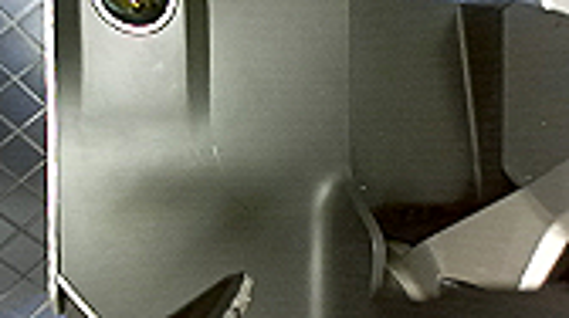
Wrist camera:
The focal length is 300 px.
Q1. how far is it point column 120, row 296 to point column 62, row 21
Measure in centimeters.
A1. 19 centimeters or so.

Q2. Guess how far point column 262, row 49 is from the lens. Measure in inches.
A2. Somewhere near 10 inches.

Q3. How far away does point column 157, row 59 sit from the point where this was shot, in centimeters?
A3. It's 21 centimeters away.

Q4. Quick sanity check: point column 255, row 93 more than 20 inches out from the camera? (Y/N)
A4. N

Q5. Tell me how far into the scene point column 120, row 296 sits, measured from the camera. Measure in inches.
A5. Somewhere near 8 inches.

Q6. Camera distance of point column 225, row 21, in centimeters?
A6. Estimated at 23 centimeters.

